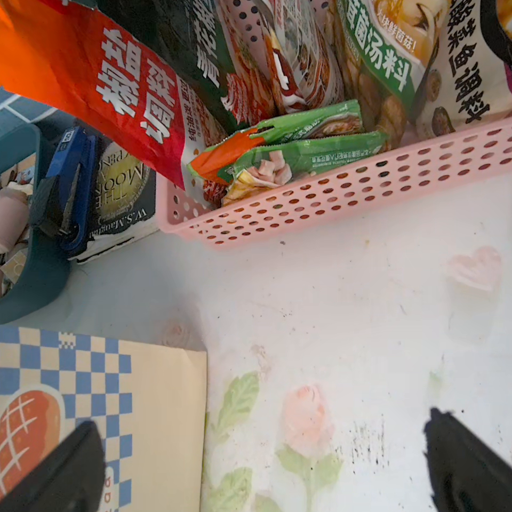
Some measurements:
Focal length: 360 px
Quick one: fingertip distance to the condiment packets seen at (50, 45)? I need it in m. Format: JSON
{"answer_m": 0.218}
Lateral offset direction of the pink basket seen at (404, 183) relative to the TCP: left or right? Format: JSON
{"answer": "right"}
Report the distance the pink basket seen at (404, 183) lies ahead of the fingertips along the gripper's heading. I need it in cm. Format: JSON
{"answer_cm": 21.8}
